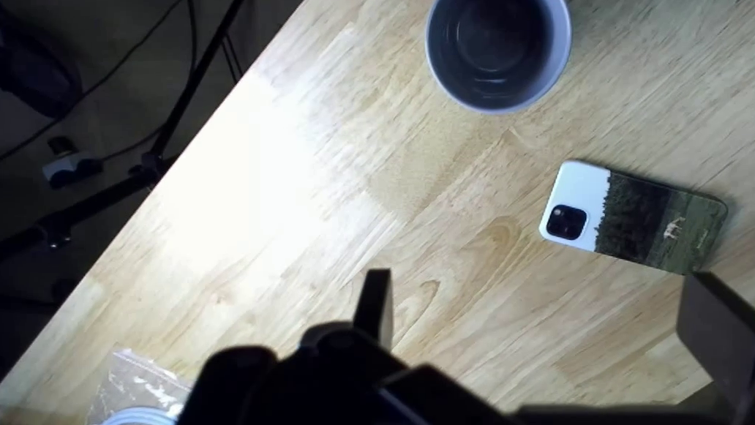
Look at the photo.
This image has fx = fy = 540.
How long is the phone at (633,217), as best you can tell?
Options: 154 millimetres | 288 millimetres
154 millimetres

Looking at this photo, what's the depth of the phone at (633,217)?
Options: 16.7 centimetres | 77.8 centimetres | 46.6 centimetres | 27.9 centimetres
46.6 centimetres

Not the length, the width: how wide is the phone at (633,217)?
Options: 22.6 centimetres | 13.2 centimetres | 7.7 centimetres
7.7 centimetres

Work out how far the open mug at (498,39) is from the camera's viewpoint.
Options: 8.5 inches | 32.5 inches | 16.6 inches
16.6 inches

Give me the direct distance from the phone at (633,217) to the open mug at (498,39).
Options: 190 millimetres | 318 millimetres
190 millimetres

